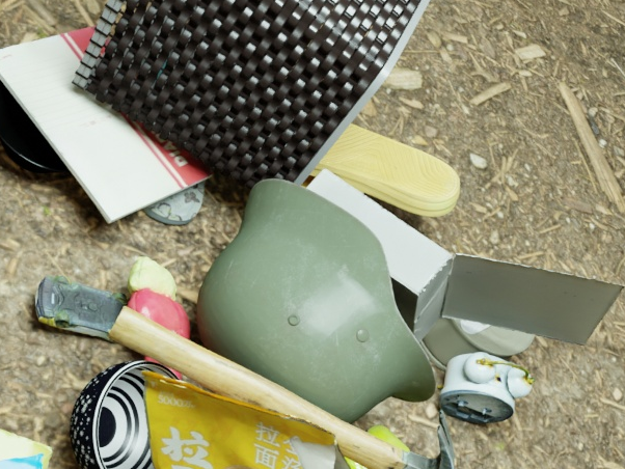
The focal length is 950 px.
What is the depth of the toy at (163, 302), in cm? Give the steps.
Opposite edges: (138, 258), (187, 339)
Physical size parallel to the image plane ≈ 9.1 cm
Size in pixels = sqrt((187 - 138)^2 + (339 - 258)^2) = 95 px
Depth = focal length * physical size / size in pixels = 950 * 9.1 / 95 = 91.0 cm
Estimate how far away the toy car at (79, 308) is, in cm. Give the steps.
Opposite edges: (35, 296), (116, 320)
Physical size parallel to the image plane ≈ 8.1 cm
Size in pixels = sqrt((116 - 35)^2 + (320 - 296)^2) = 84 px
Depth = focal length * physical size / size in pixels = 950 * 8.1 / 84 = 91.6 cm
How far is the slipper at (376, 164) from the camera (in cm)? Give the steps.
Opposite edges: (330, 147), (459, 197)
Physical size parallel to the image plane ≈ 16.3 cm
Size in pixels = sqrt((459 - 330)^2 + (197 - 147)^2) = 138 px
Depth = focal length * physical size / size in pixels = 950 * 16.3 / 138 = 112.2 cm
